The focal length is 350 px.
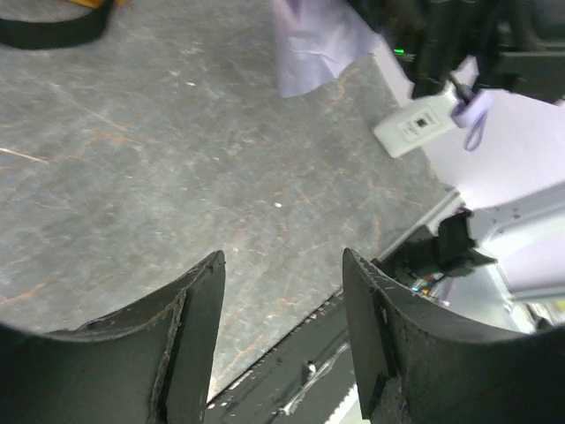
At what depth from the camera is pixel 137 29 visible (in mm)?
442

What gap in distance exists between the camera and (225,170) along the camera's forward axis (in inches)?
18.04

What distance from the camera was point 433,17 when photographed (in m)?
0.211

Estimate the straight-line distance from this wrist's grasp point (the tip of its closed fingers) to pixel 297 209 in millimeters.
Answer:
364

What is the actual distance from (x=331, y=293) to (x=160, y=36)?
0.426 metres

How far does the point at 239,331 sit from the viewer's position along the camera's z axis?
0.402m

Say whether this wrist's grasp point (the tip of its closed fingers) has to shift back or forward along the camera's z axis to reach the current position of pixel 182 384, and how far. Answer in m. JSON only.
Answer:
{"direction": "back", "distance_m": 0.062}

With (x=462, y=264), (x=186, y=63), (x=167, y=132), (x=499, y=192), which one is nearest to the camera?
(x=167, y=132)

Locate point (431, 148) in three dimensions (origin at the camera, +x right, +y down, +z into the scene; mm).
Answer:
(336, -150, 806)

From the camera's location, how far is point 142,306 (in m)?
0.087

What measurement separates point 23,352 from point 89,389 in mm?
17

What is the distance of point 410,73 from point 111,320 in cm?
24.3

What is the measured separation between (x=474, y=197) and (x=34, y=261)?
32.89 inches

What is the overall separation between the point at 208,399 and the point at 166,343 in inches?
13.03

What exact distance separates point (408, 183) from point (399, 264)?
0.199 metres

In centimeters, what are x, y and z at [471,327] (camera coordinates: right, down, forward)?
(3.6, 2.2, 6.6)

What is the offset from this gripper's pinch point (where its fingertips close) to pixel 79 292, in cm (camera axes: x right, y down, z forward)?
(-19.3, 5.5, 17.1)

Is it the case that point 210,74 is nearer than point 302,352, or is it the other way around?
point 302,352

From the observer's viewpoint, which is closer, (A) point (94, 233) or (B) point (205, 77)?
(A) point (94, 233)

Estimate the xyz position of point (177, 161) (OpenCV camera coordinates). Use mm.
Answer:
(-135, -63, 420)

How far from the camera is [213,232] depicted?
420mm

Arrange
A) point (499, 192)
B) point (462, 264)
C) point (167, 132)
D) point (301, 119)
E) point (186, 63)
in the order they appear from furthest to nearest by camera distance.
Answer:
1. point (499, 192)
2. point (301, 119)
3. point (462, 264)
4. point (186, 63)
5. point (167, 132)

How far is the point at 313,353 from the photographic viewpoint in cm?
45.0

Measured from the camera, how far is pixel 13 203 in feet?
1.021

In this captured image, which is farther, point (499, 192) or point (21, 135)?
point (499, 192)

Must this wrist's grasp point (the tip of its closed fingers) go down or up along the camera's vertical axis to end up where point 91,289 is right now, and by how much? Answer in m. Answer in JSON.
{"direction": "down", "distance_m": 0.053}

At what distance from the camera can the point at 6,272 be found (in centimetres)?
29.4
